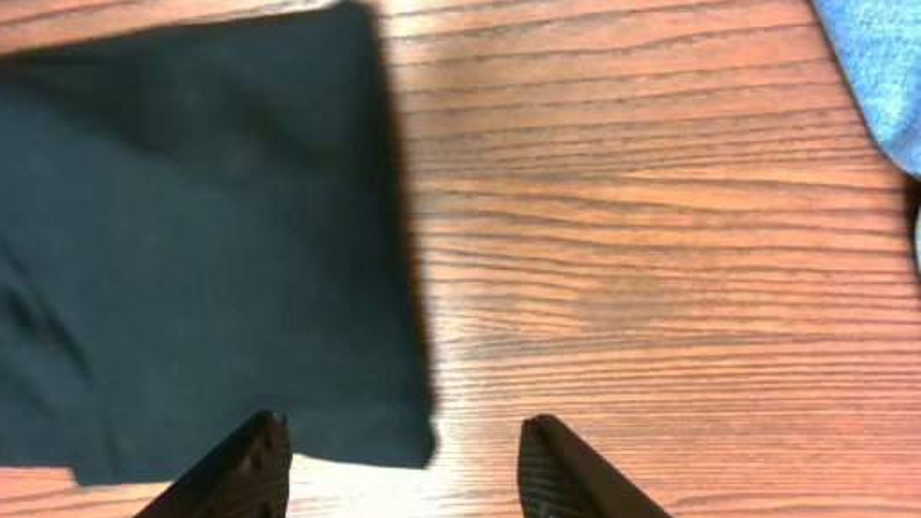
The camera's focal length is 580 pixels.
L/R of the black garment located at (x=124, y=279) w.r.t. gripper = Left
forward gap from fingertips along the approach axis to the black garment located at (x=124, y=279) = 5.9 inches
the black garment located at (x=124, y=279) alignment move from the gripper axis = Left 4.8 inches and down 2.1 inches
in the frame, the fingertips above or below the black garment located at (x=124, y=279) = Below
